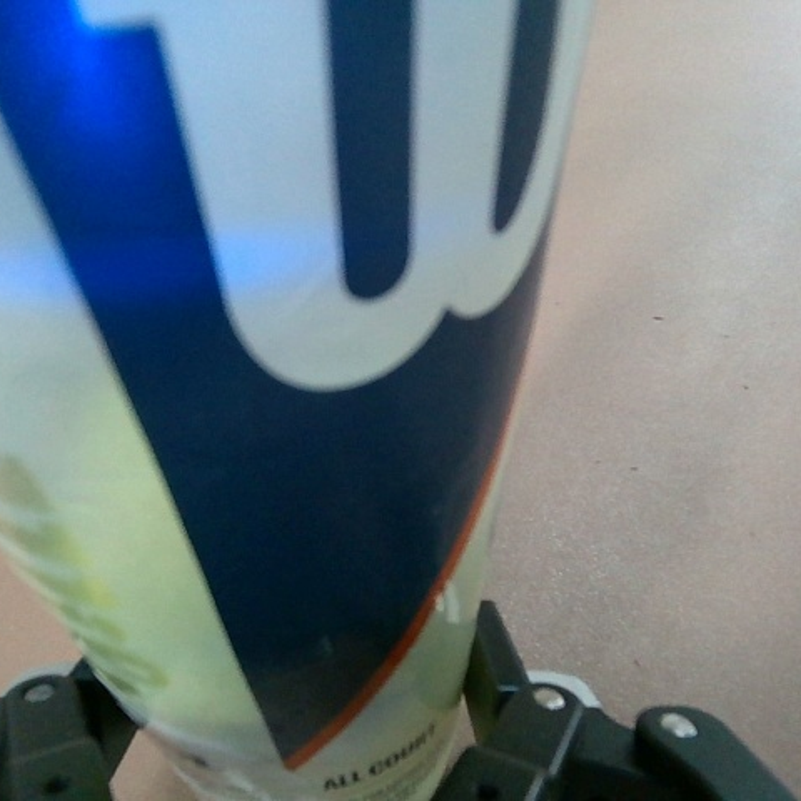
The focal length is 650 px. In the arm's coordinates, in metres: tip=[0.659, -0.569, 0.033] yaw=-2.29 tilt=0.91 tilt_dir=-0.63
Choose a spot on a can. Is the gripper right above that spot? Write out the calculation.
Can: at (299, 418)
Where the gripper would land: (332, 703)
Error right in the picture ≈ 0.021 m (measured parallel to the ground, though from here the point appears left of the landing spot)
Error up in the picture ≈ -0.036 m (measured parallel to the ground, though from here the point appears above the landing spot)
Picture right, in the arm's axes = (cos(yaw), sin(yaw)) = (cos(-2.29), sin(-2.29)) = (-0.659, -0.752)
Picture up, in the arm's axes = (-sin(yaw), cos(yaw)) = (0.752, -0.659)
Move = error right · picture right + error up · picture up = 0.021 · (-0.659, -0.752) + (-0.036) · (0.752, -0.659) = (-0.041, 0.008) m
Target = tip + move = (0.659, -0.569) + (-0.041, 0.008) = (0.618, -0.561) m
Distance to move = √((-0.041)² + 0.008²) = 0.042 m
Lined up (within 0.02 m)? 0.042 ≥ 0.02, so no
